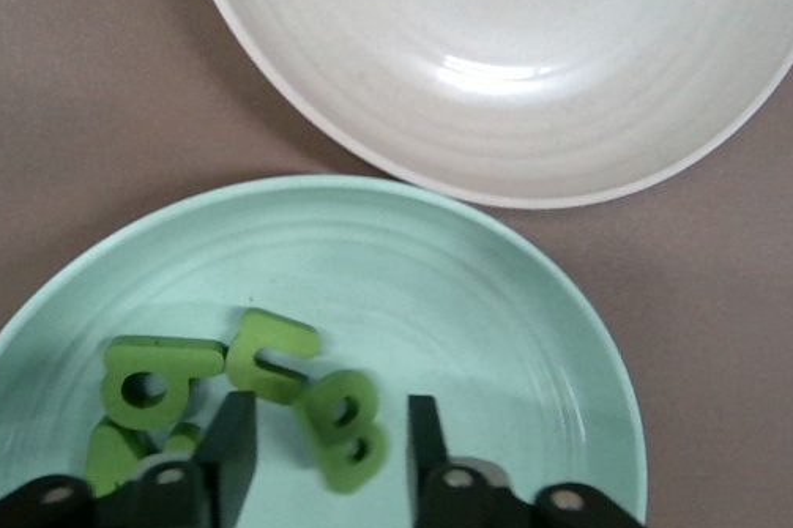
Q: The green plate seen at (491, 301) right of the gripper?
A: Yes
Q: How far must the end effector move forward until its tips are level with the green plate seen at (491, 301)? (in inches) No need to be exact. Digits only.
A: 1
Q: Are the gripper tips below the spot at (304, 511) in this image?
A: No
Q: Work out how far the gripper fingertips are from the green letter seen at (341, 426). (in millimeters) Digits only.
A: 13
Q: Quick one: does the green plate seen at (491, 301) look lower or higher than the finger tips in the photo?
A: Higher
